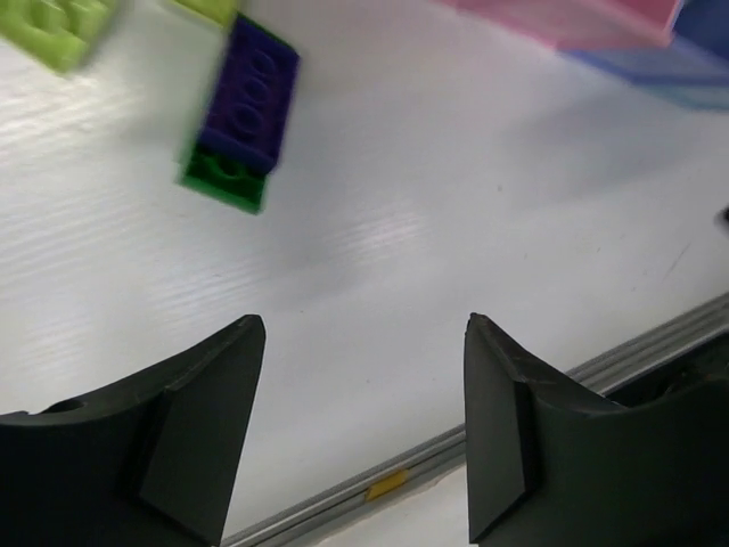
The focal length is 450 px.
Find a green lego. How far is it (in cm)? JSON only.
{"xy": [219, 177], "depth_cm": 17.0}
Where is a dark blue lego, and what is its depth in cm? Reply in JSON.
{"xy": [244, 124], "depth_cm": 17.6}
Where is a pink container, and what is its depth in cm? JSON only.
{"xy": [563, 23], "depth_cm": 22.1}
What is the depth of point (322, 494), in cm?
35.0
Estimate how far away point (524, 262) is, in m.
0.334
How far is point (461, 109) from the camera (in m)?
0.267
